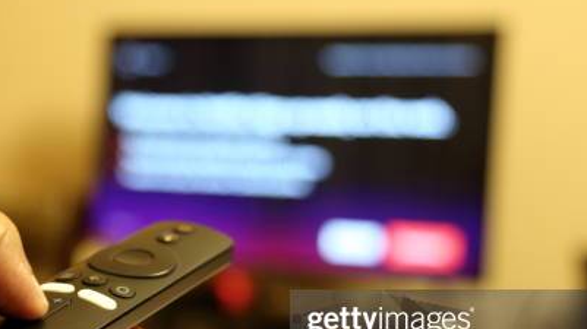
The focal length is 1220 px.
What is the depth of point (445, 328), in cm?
35.6
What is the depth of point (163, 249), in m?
0.398
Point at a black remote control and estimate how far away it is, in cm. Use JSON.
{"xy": [63, 325], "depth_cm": 35.6}
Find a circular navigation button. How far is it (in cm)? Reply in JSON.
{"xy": [135, 261], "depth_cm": 39.2}
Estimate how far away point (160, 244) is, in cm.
40.2
